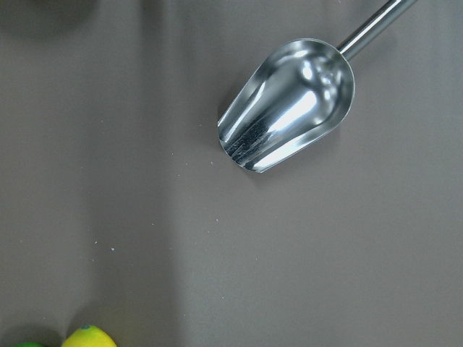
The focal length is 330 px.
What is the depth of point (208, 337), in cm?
37.2
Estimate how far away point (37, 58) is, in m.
0.358
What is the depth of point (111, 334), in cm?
36.8
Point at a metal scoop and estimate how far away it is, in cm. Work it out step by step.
Position in the image: (296, 97)
Edge pixels: (287, 43), (350, 105)
Apparent span = sqrt((350 - 287)^2 + (105 - 43)^2) = 88 px
Real span ≈ 8.7 cm
Depth = focal length * real span / apparent span = 330 * 8.7 / 88 = 32.6 cm
